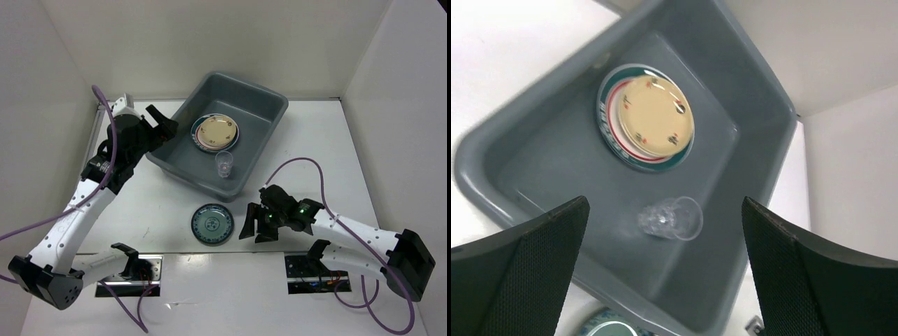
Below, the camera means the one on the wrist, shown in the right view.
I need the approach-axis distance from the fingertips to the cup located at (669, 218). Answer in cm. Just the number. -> 13.3
